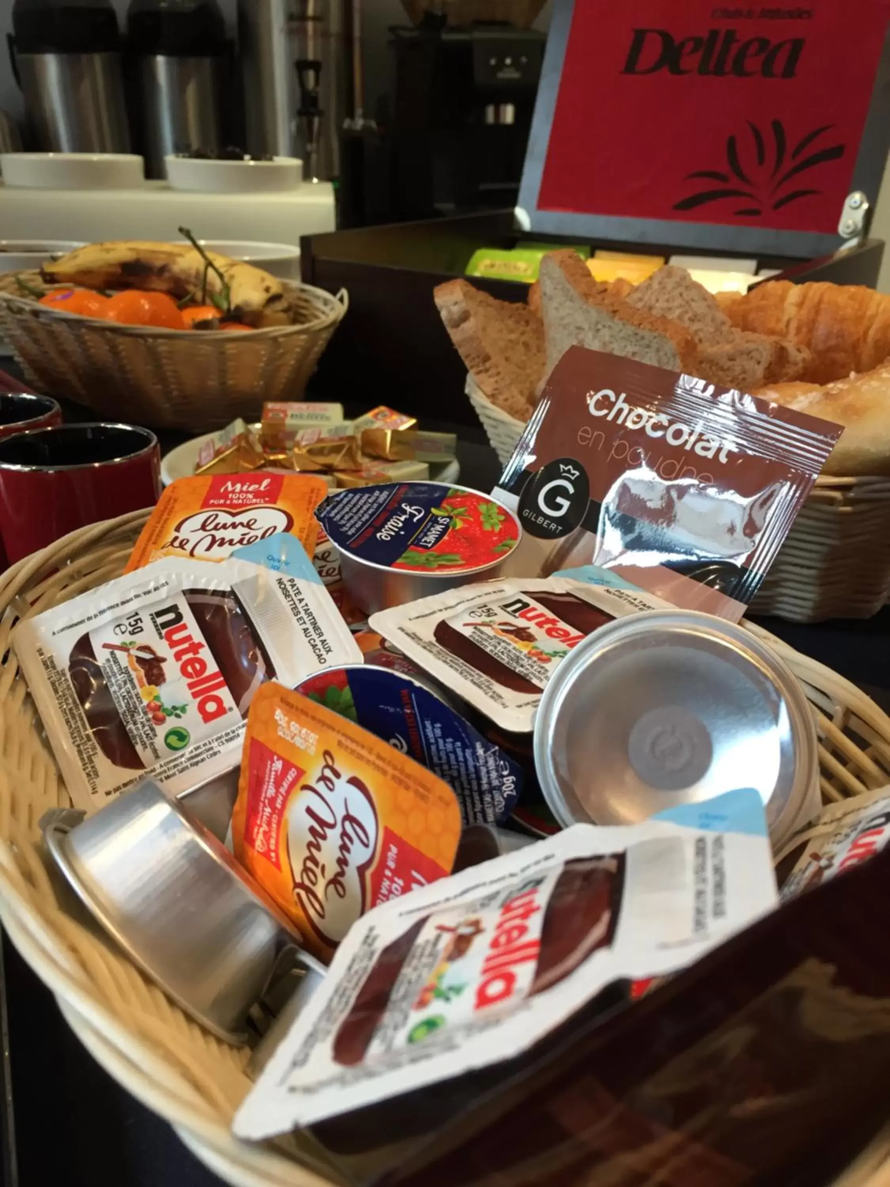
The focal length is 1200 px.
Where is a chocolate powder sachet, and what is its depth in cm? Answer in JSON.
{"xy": [660, 480], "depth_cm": 35.7}
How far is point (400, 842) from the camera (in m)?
0.259
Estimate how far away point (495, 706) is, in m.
0.285
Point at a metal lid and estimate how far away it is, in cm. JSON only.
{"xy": [672, 722], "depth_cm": 28.2}
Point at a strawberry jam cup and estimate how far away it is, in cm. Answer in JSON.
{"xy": [415, 539], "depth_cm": 34.8}
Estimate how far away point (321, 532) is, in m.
0.358
